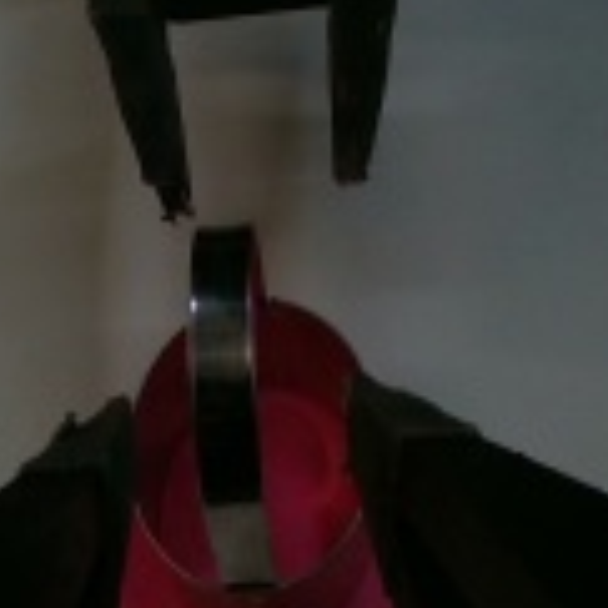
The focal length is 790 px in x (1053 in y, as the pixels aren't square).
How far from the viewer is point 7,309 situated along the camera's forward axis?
24.5 cm

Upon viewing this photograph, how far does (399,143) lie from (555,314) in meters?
0.065

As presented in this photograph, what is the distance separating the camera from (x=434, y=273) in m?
0.241

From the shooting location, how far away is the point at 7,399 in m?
0.231

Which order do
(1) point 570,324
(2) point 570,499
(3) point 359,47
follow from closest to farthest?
(2) point 570,499 → (3) point 359,47 → (1) point 570,324

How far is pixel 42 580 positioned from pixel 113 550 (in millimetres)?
42

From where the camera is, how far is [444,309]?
0.775ft

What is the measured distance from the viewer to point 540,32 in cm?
28.0

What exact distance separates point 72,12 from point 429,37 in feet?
0.445

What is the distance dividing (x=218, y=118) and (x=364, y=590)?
0.134 meters

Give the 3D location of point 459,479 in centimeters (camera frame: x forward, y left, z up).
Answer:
(10.4, -2.0, -1.7)

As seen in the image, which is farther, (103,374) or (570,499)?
(103,374)

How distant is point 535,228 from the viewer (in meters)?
0.246

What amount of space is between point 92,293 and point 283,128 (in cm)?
7.7

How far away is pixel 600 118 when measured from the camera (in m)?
0.263

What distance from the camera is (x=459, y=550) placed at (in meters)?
0.100

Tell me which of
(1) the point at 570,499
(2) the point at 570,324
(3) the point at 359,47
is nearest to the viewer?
(1) the point at 570,499

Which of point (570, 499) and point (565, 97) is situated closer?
point (570, 499)

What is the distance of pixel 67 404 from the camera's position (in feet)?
0.751

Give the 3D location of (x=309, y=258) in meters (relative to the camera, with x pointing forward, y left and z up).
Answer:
(0.246, -0.001, 0.010)

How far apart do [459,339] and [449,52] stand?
86 millimetres

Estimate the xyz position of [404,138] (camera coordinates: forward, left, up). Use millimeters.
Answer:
(265, -32, 40)
